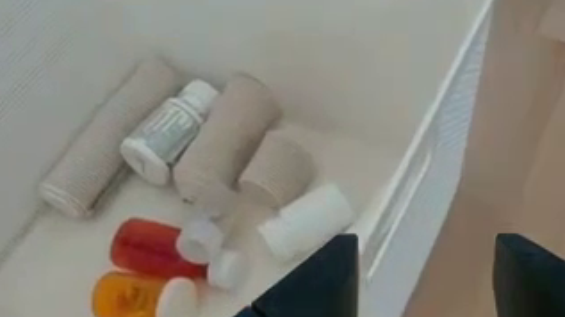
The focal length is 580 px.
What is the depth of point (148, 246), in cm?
45.5
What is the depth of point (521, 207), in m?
0.481
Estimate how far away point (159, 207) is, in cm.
51.1
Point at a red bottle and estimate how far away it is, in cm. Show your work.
Pixel: (145, 244)
Edge pixels: (155, 276), (164, 225)
Size in the image = √((164 - 155)² + (276 - 225)²) = 52 px
Real size ≈ 4.0 cm
Distance from the camera = focal length · real size / size in the image = 580 · 4.0 / 52 = 44.6 cm
